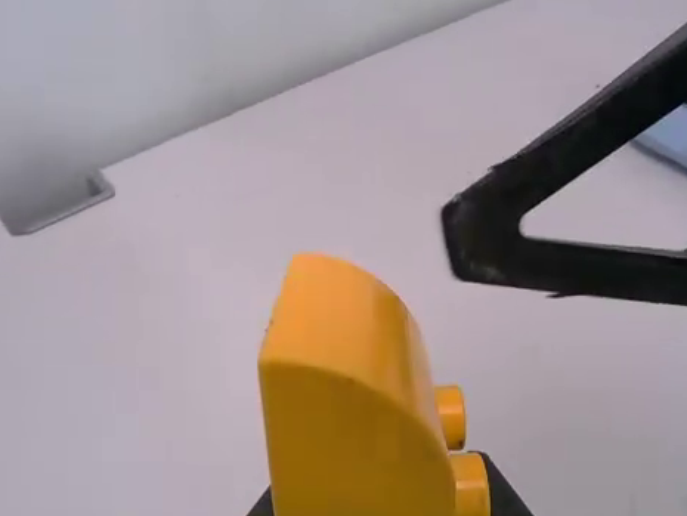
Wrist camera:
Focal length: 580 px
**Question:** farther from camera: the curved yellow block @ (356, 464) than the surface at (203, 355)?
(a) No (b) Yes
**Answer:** (a)

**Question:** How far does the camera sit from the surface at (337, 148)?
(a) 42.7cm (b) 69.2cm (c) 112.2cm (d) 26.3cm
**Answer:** (a)

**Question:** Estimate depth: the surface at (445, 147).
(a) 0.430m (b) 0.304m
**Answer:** (a)

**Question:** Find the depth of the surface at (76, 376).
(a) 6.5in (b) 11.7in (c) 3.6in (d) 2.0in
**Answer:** (b)

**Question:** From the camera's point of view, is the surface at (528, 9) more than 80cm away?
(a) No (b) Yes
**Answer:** (a)

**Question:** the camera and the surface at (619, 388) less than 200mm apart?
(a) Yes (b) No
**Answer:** (b)

